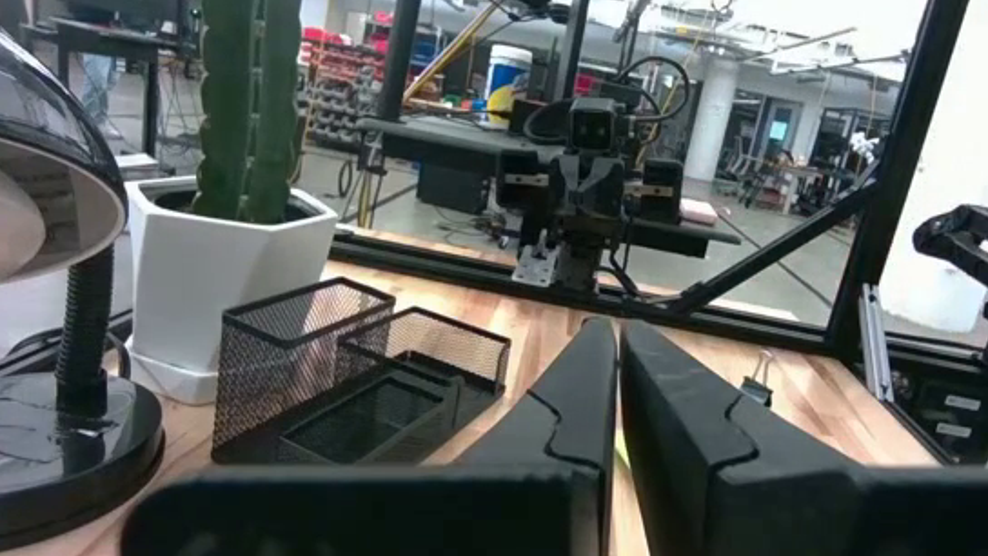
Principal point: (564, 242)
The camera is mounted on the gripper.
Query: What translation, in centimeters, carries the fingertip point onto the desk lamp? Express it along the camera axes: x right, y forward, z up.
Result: (-28.5, 21.3, -8.2)
